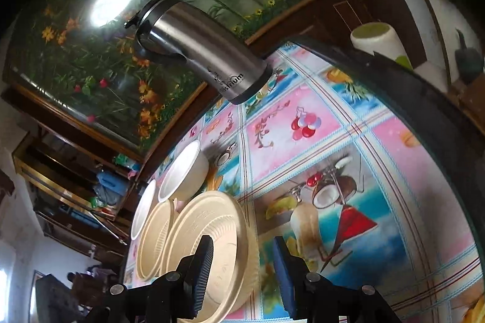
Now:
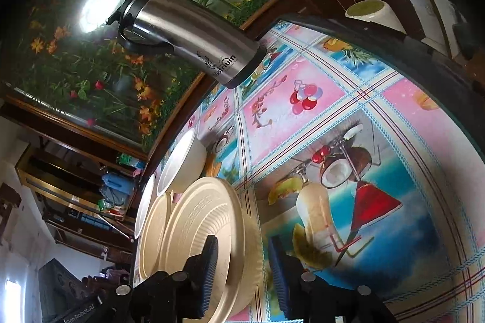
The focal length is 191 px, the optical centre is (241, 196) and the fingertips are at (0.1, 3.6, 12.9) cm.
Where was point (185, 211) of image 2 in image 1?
[188, 220]
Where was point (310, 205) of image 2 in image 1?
[302, 222]
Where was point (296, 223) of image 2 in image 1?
[290, 236]
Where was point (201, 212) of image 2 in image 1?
[203, 221]
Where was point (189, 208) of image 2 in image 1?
[192, 217]
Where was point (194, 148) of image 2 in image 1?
[199, 160]
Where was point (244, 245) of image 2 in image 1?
[246, 252]
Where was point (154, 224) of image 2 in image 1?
[152, 229]
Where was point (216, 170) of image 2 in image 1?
[217, 182]
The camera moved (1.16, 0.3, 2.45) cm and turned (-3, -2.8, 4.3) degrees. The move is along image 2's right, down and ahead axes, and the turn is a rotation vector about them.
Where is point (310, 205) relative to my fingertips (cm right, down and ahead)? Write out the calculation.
Same point in image 1: (302, 222)
Lens distortion: small
With the camera's turn undone = (302, 222) rotated by (3, 2.8, -4.3) degrees = (314, 207)
Disparity in x = 314 - 310 = 4 px, too small to triangulate
Depth by eye ≈ 13.1 cm
Right of the camera ≈ 5.0 cm
Down from the camera ≈ 0.7 cm
From the fingertips = (right, down, depth) - fingertips = (5.0, 0.7, 13.1) - (0.1, 3.6, 12.9) = (4.9, -2.9, 0.2) cm
Would the fingertips close on that exact spot? no
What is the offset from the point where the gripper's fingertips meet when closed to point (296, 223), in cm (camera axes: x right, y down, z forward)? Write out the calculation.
Same point in image 1: (290, 236)
Lens distortion: small
With the camera's turn undone = (290, 236) rotated by (3, 2.8, -4.3) degrees = (302, 222)
Disparity in x = 302 - 296 = 6 px, too small to triangulate
Depth by eye ≈ 13.6 cm
Right of the camera ≈ 4.1 cm
Down from the camera ≈ 2.0 cm
From the fingertips = (right, down, depth) - fingertips = (4.1, 2.0, 13.6) - (0.1, 3.6, 12.9) = (4.0, -1.6, 0.7) cm
Would the fingertips close on that exact spot? maybe
